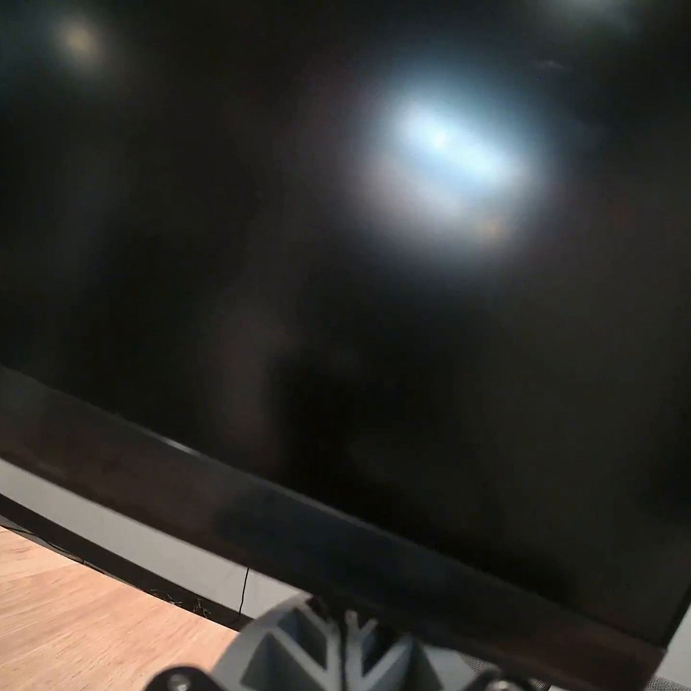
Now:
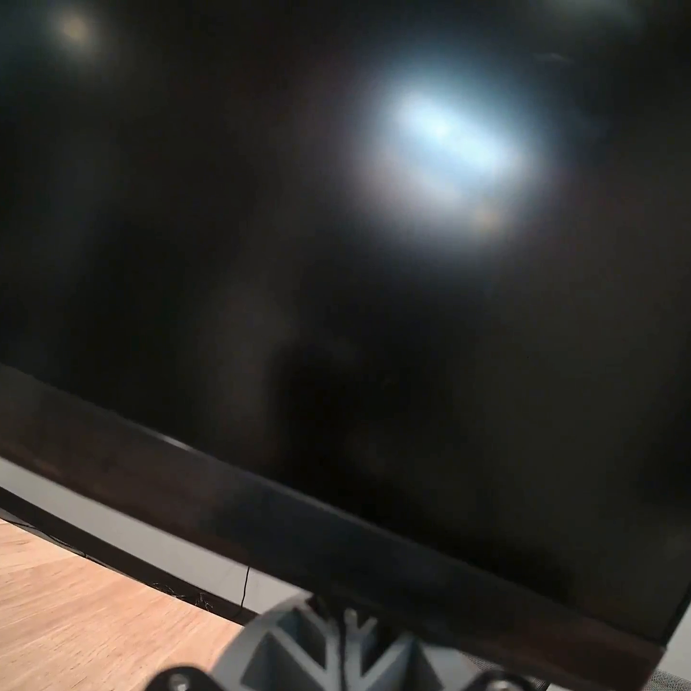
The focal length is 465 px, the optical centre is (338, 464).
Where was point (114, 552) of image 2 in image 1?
[113, 558]
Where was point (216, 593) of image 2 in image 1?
[215, 600]
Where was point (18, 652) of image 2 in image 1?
[20, 660]
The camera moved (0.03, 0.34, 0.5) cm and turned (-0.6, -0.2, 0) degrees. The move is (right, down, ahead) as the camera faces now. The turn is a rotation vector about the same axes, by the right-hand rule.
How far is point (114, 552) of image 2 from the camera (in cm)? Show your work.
Match in image 1: (113, 558)
Lens distortion: too large to triangulate
Estimated depth ≈ 240.4 cm
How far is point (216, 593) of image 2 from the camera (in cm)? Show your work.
Match in image 1: (215, 600)
Lens distortion: small
Without the rotation = (215, 600) rotated by (0.6, 0.2, 0) degrees = (217, 595)
Disparity in y = 595 - 593 = 2 px, too small to triangulate
Estimated depth ≈ 225.7 cm
